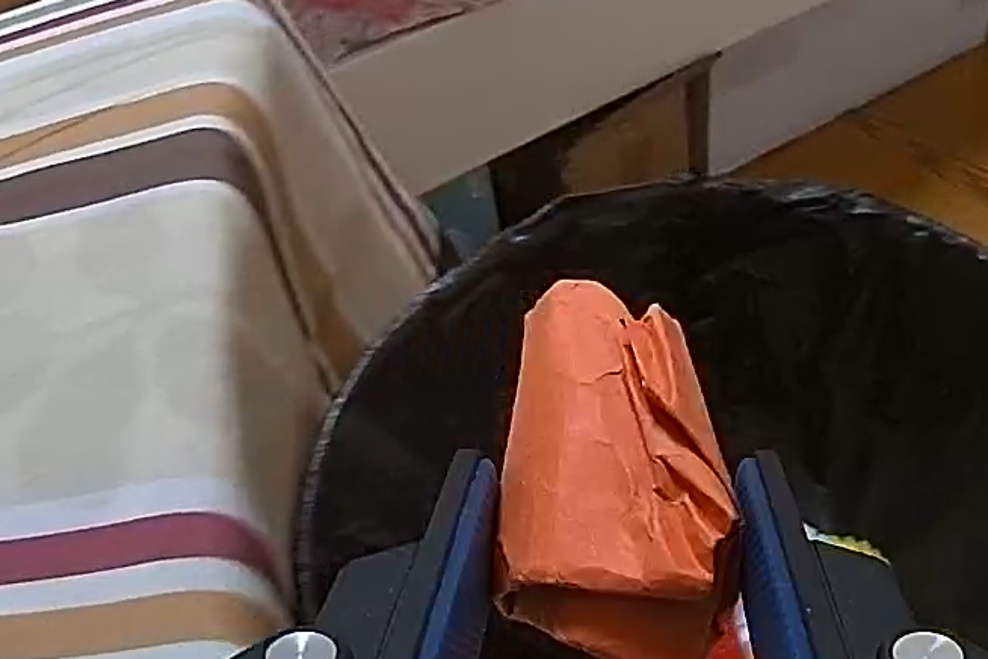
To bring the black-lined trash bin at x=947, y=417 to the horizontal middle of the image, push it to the left.
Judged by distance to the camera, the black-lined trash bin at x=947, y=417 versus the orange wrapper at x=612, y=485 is farther.
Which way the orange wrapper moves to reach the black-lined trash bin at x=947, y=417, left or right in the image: right.
